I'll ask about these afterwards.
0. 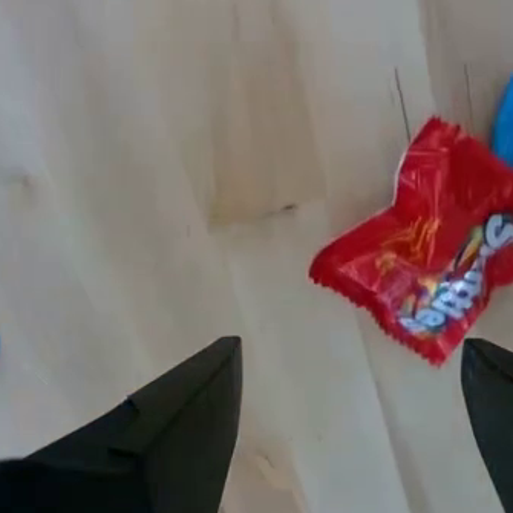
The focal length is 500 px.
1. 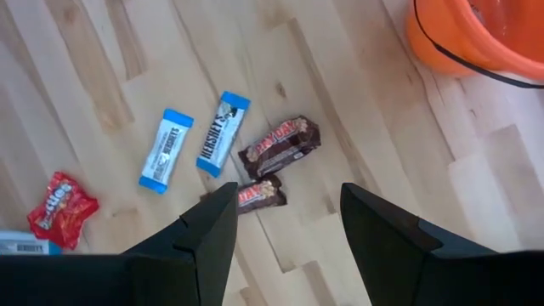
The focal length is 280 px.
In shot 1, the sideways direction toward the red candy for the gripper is left.
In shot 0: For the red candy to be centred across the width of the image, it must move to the left.
